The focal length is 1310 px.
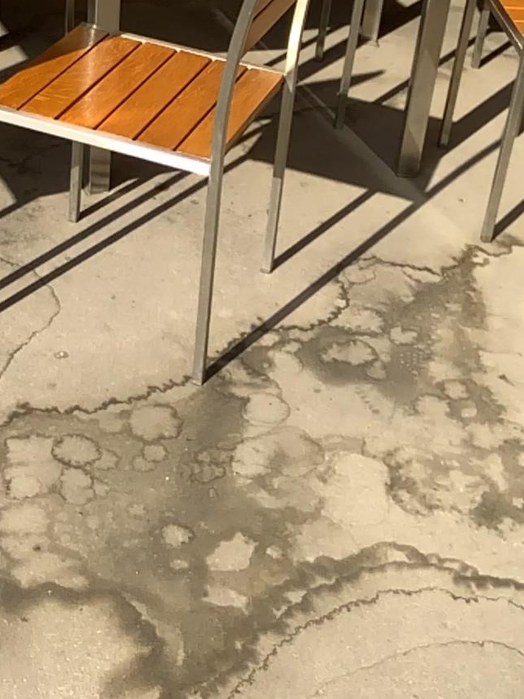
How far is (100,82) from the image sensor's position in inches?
93.8

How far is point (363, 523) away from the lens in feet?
7.15

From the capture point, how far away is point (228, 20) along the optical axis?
406 cm

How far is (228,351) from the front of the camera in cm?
251

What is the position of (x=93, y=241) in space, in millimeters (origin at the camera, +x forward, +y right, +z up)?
(2756, -355, 227)

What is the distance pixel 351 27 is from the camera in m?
3.80

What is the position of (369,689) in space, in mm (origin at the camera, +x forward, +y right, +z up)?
(1905, 146, -468)

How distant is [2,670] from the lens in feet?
6.06

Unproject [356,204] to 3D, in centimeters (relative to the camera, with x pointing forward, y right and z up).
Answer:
(303, 22, 33)

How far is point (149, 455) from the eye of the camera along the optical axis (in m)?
2.26

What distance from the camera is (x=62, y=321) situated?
8.30ft

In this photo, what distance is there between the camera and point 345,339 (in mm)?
2597
